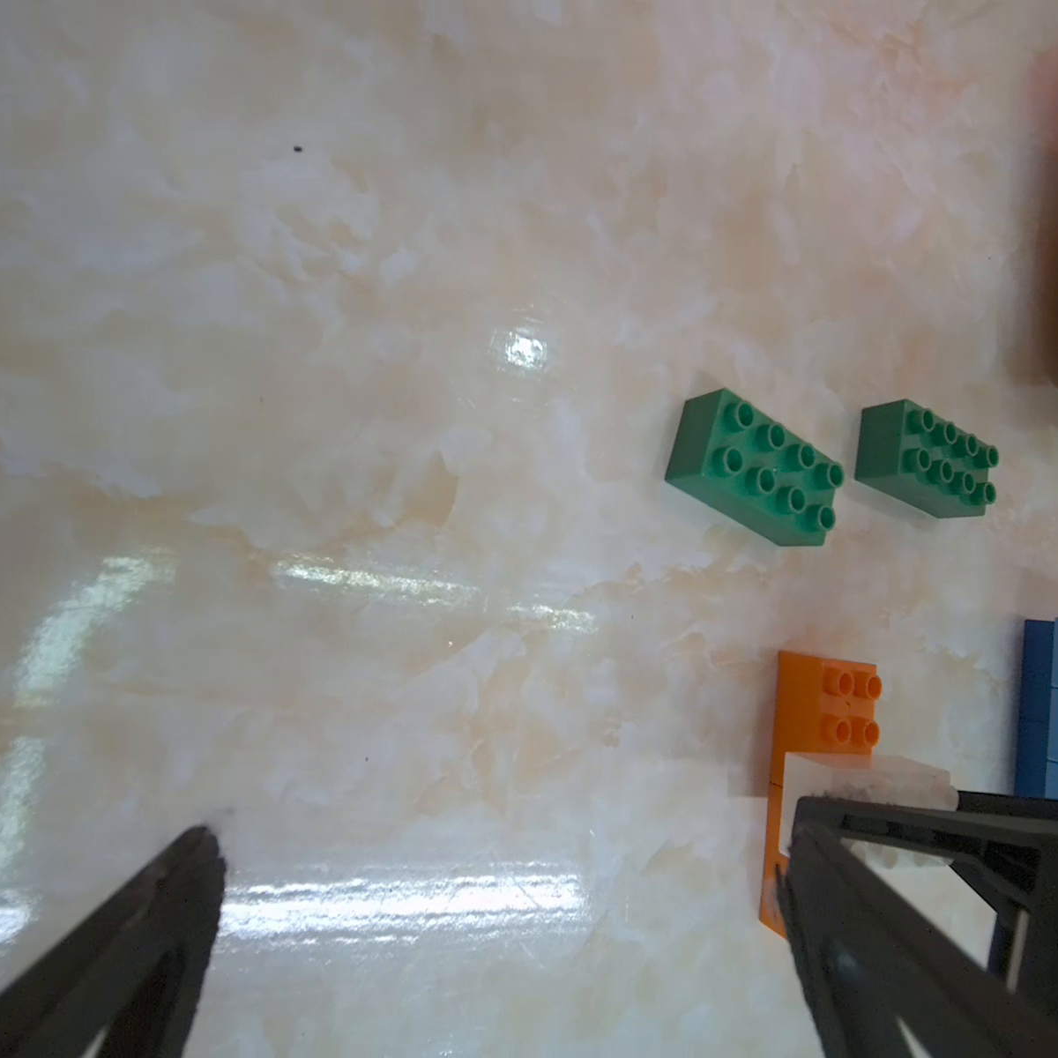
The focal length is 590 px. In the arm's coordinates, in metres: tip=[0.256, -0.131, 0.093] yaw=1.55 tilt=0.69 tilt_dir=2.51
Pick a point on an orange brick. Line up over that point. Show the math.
Orange brick: at (828, 692)
Where the gripper would land: (387, 727)
Error right in the image ≈ 0.163 m
Error up in the image ≈ -0.002 m
Image right, in the arm's axes = (cos(yaw), sin(yaw)) = (cos(1.55), sin(1.55)) = (0.021, 1.000)
Image up, in the arm's axes = (-sin(yaw), cos(yaw)) = (-1.000, 0.021)
Move = error right * image right + error up * image up = 0.163 * (0.021, 1.000) + (-0.002) * (-1.000, 0.021) = (0.005, 0.163) m
Goal = tip + move = (0.256, -0.131) + (0.005, 0.163) = (0.261, 0.032) m
Distance to move = sqrt(0.005^2 + 0.163^2) = 0.163 m
Already lined up (within 0.02 m)? 0.163 >= 0.02, so no
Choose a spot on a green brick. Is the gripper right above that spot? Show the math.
Green brick: at (745, 465)
Where the gripper would land: (387, 727)
Error right in the image ≈ 0.116 m
Error up in the image ≈ 0.075 m
Image right, in the arm's axes = (cos(yaw), sin(yaw)) = (cos(1.55), sin(1.55)) = (0.021, 1.000)
Image up, in the arm's axes = (-sin(yaw), cos(yaw)) = (-1.000, 0.021)
Move = error right * image right + error up * image up = 0.116 * (0.021, 1.000) + 0.075 * (-1.000, 0.021) = (-0.073, 0.118) m
Goal = tip + move = (0.256, -0.131) + (-0.073, 0.118) = (0.183, -0.013) m
Distance to move = sqrt((-0.073)^2 + 0.118^2) = 0.139 m
Lined up (within 0.02 m)? 0.139 >= 0.02, so no
